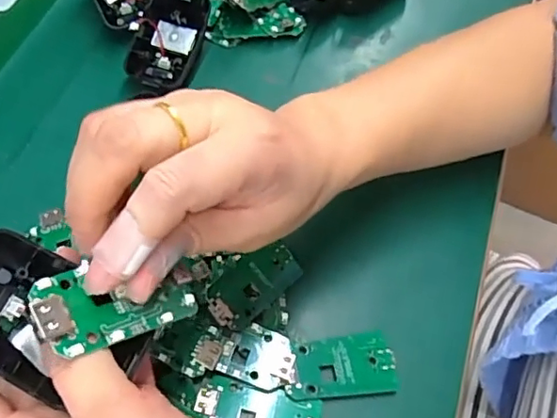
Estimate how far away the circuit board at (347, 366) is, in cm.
29.2
